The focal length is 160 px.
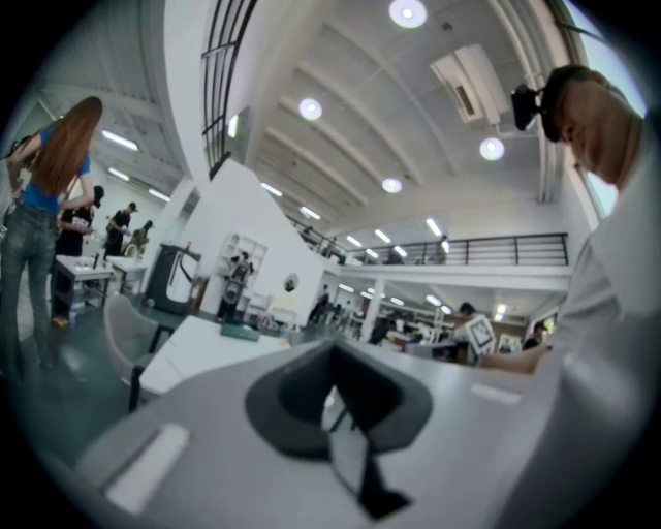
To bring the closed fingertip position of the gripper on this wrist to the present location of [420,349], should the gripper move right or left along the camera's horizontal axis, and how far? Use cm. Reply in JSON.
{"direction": "right", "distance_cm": 15.5}

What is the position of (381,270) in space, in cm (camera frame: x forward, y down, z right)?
(509.6, 15.9, 167.1)

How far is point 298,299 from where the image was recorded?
430.4 centimetres

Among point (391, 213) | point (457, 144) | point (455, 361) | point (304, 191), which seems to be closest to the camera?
point (455, 361)

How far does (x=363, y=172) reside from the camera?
554.4cm

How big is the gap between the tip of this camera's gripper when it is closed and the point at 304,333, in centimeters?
439.8

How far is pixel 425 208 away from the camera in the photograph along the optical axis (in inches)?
179.90

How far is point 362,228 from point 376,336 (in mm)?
5015

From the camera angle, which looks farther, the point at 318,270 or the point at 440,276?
the point at 318,270

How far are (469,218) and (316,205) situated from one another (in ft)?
23.229

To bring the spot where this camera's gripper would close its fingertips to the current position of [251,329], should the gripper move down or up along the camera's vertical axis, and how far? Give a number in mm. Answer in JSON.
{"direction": "down", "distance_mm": 358}

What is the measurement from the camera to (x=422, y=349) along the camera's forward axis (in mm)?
242

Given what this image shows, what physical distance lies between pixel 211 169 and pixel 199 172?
1012 millimetres

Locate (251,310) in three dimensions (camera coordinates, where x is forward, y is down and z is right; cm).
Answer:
(354.5, 112.2, -200.1)

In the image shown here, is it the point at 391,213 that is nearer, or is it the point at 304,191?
the point at 391,213

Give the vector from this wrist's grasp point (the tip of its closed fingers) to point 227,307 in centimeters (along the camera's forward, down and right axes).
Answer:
(256.3, 77.1, -205.3)

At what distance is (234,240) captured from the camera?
3.266 metres

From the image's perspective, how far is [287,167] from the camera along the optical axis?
6.241m

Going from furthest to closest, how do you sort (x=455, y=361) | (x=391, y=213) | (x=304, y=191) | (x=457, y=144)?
(x=304, y=191) → (x=391, y=213) → (x=457, y=144) → (x=455, y=361)

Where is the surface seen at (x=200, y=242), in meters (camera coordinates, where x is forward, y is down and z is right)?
(2.875, -0.522, -2.942)

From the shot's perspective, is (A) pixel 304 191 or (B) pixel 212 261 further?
(A) pixel 304 191

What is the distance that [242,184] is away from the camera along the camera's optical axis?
11.099ft

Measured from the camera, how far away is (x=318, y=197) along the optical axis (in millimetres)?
7653

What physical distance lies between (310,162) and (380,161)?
2.780 metres

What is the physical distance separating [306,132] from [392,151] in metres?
3.088

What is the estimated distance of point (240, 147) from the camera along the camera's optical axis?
425.2 cm

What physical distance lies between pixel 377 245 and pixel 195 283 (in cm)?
888.5
